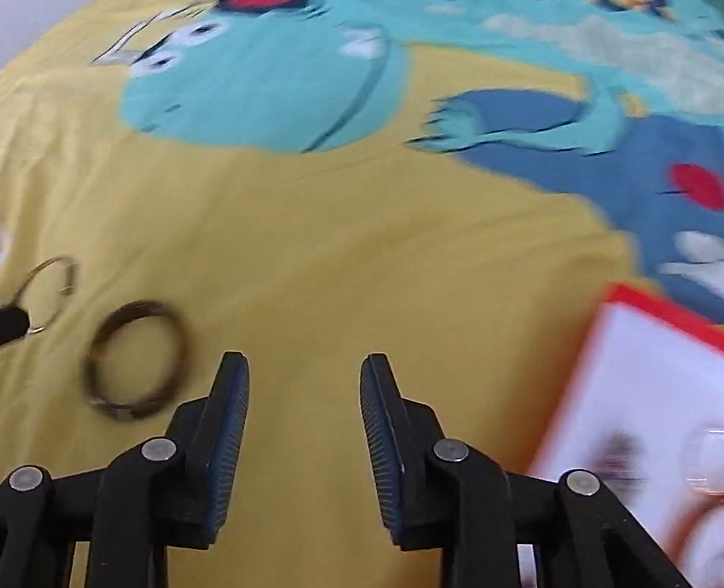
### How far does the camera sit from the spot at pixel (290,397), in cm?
22.3 cm

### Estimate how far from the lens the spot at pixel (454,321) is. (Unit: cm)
23.8 cm

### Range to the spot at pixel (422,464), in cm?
8.2 cm

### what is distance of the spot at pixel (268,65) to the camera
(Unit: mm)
411 mm

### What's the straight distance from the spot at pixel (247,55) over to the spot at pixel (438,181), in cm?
29.1 cm

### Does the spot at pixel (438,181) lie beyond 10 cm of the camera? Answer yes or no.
yes

